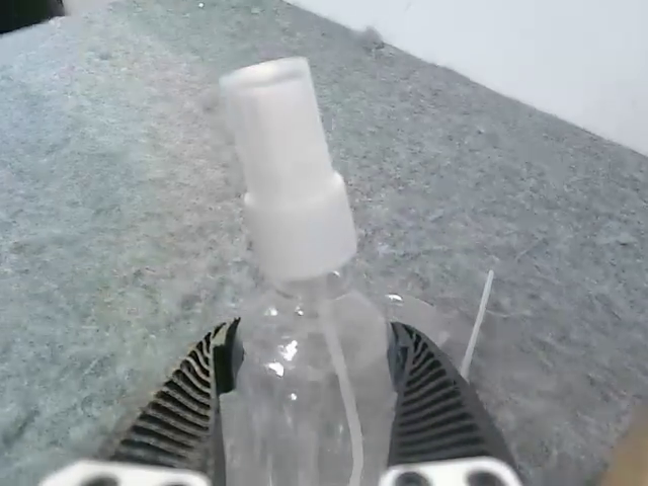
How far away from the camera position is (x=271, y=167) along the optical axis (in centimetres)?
10.9

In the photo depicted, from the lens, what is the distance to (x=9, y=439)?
217 millimetres

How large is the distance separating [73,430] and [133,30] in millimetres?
410

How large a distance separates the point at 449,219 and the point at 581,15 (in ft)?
0.697

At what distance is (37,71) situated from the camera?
0.427 metres

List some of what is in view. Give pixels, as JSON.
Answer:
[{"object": "clear bottle", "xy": [304, 375]}]

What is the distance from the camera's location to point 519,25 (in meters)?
0.419

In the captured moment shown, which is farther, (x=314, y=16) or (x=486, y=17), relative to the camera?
(x=314, y=16)

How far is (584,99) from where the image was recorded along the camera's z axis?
0.421 metres

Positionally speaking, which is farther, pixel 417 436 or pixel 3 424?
pixel 3 424

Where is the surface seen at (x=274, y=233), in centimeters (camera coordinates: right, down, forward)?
(-1.5, -0.3, 11.5)

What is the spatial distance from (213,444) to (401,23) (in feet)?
1.622

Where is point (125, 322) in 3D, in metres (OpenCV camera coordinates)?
(-0.120, 0.045, 0.264)

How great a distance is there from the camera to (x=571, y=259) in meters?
0.335

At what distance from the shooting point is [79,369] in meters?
0.242

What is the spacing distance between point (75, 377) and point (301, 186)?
19.8 centimetres

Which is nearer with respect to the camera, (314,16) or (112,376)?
(112,376)

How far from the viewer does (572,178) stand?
39.2 centimetres
